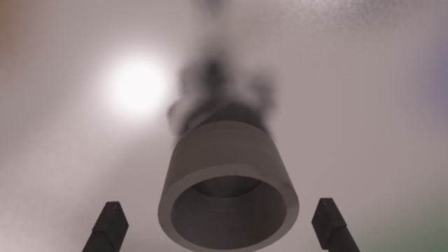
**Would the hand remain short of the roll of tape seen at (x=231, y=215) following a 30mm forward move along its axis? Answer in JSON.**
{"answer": true}

